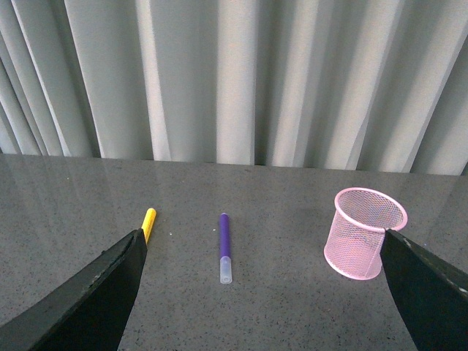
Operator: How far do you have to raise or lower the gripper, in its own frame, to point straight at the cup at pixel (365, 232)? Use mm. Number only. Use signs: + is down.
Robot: 161
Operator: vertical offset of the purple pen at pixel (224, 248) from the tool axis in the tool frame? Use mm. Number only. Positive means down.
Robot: 233
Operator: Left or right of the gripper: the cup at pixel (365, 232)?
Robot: right
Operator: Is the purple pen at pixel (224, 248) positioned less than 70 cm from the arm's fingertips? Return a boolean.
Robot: True
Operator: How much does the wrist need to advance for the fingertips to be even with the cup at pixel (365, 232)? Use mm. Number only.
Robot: 194
